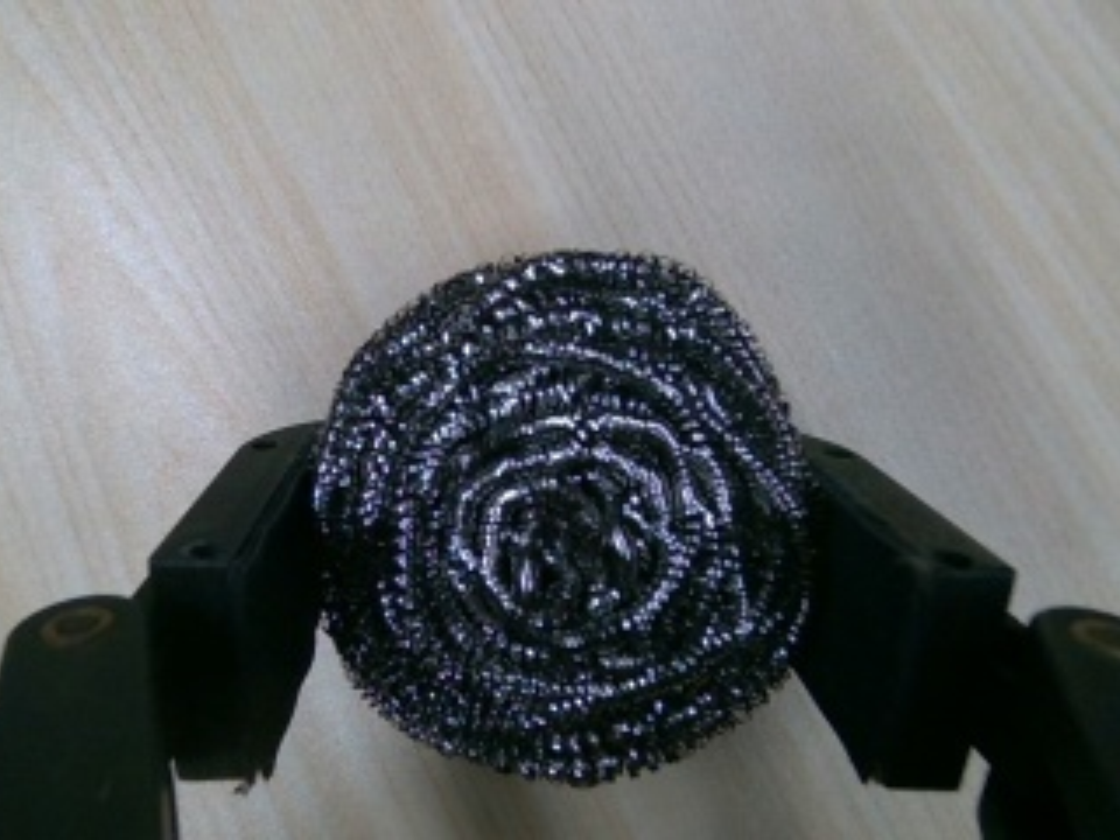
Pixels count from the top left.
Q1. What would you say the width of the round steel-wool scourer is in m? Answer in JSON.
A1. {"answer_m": 0.050}

